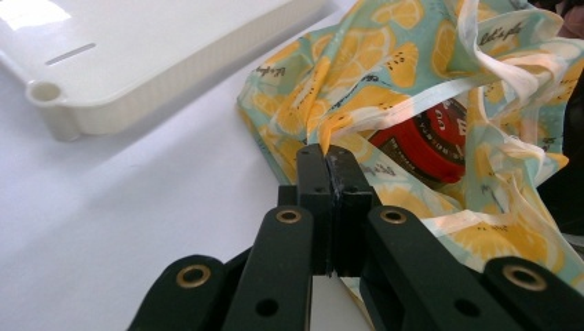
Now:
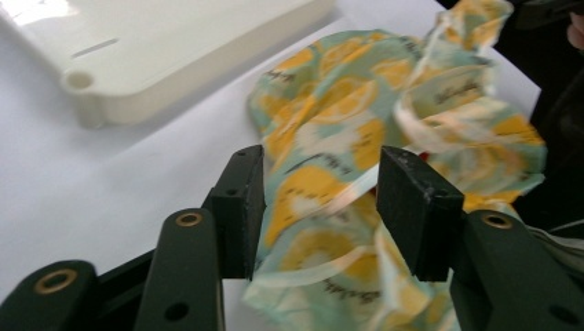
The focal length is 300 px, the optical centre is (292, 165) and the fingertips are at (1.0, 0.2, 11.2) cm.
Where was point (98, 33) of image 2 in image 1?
[76, 38]
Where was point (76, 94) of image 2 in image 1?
[43, 106]
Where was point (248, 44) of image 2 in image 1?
[234, 44]
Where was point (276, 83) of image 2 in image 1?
[267, 79]
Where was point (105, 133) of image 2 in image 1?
[82, 145]
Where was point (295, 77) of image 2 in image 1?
[287, 69]
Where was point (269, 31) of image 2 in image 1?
[256, 29]
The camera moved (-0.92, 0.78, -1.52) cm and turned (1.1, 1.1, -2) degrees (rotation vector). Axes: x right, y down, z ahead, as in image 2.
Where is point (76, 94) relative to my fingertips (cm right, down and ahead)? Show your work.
Match in image 1: (43, 106)
Lens distortion: small
Without the rotation = (43, 106) rotated by (-1.1, -1.1, 2) degrees = (36, 102)
Shift in x = 36 - 76 = -40 px
Pixels from centre = 36 - 292 = -256 px
Depth = (focal length * move right - pixels from centre * move ahead) / shift = (300 * (-0.92) - (-256) * (-1.52)) / (-40) = (-276 - 389.12) / (-40) = -665.12 / (-40) = 16.6 cm
Right of the camera ~ -12.1 cm
Down from the camera ~ -4.0 cm
Offset = (right, down, depth) - fingertips = (-12.1, -4.0, 16.6) - (1.0, 0.2, 11.2) = (-13.1, -4.2, 5.4) cm
Between the fingers? no
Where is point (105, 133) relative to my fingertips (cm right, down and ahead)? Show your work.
Match in image 1: (82, 145)
Lens distortion: small
Without the rotation = (82, 145) rotated by (-1.1, -1.1, 2) degrees = (74, 143)
Shift in x = 74 - 105 = -31 px
Pixels from centre = 74 - 292 = -218 px
Depth = (focal length * move right - pixels from centre * move ahead) / shift = (300 * (-0.92) - (-218) * (-1.52)) / (-31) = (-276 - 331.36) / (-31) = -607.36 / (-31) = 19.6 cm
Right of the camera = (x - centre x) * depth / focal length = (105 - 292) * 19.6 / 300 = -12.2 cm
Down from the camera = (y - centre y) * depth / focal length = (133 - 165) * 19.6 / 300 = -2.1 cm
Offset = (right, down, depth) - fingertips = (-12.2, -2.1, 19.6) - (1.0, 0.2, 11.2) = (-13.2, -2.3, 8.4) cm
Between the fingers? no
